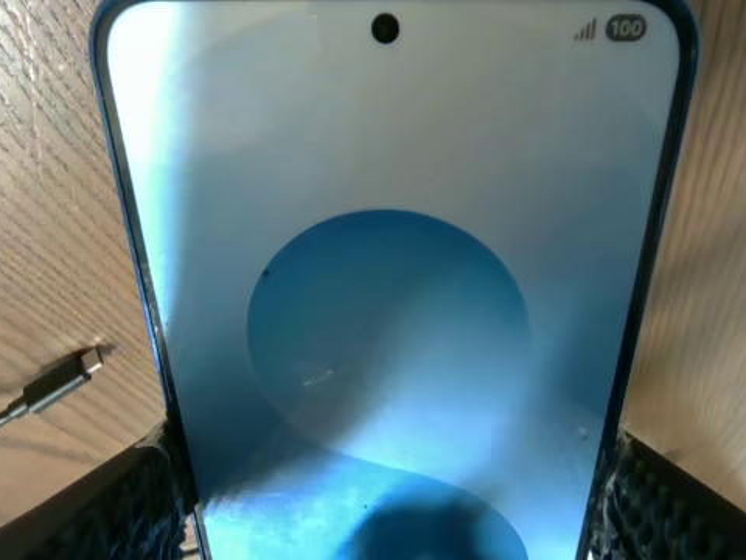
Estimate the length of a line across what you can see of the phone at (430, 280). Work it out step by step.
Physical size: about 7.9 cm
Edges: (139, 280), (648, 280)
Size in pixels = 648 - 139 = 509 px
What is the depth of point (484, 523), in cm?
9.4
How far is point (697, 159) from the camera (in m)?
0.188
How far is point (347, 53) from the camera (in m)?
0.065
